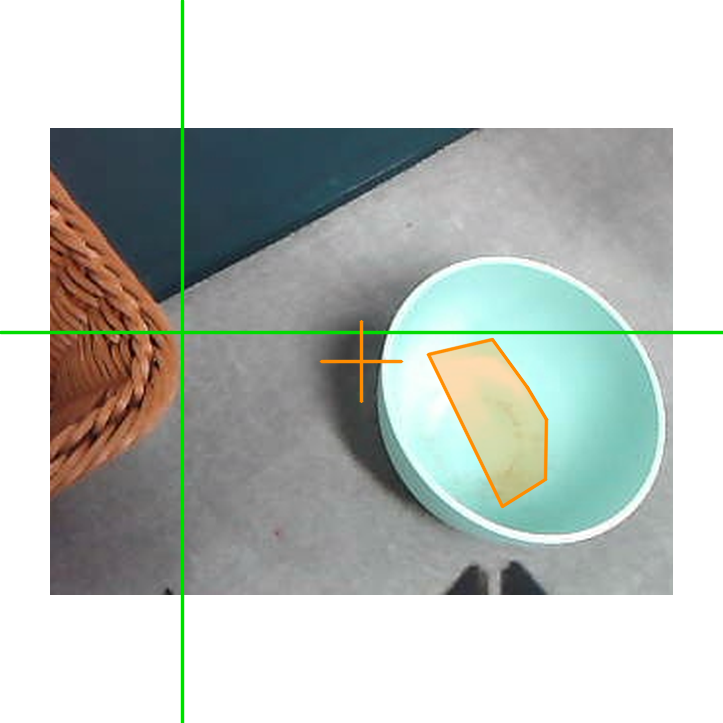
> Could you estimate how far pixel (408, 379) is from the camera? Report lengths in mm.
approximately 389 millimetres
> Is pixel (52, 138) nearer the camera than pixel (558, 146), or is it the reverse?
pixel (52, 138)
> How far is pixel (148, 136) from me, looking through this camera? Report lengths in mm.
approximately 404 millimetres
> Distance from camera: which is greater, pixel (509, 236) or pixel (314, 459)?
pixel (509, 236)
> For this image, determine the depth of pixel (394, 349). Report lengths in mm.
approximately 358 millimetres
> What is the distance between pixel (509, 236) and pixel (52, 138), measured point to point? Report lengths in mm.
approximately 207 millimetres
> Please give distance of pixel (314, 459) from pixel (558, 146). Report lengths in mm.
approximately 230 millimetres
